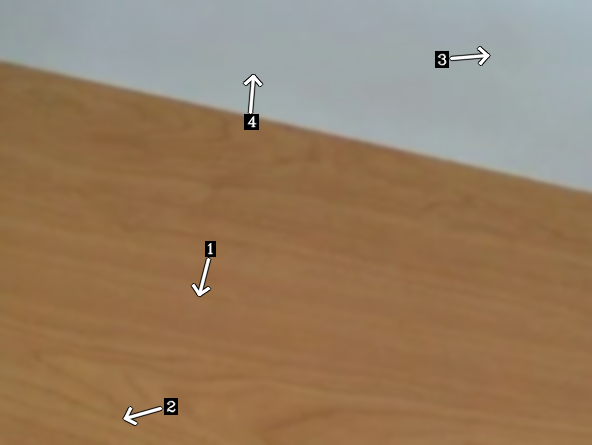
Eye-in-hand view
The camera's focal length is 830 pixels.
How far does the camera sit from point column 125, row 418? The camera is 442 mm from point column 125, row 418.
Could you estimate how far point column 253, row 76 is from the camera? Its depth is about 528 mm.
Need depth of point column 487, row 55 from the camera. 469 mm from the camera.
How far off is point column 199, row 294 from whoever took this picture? Roughly 485 mm.
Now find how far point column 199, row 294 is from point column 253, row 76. Close to 143 mm.
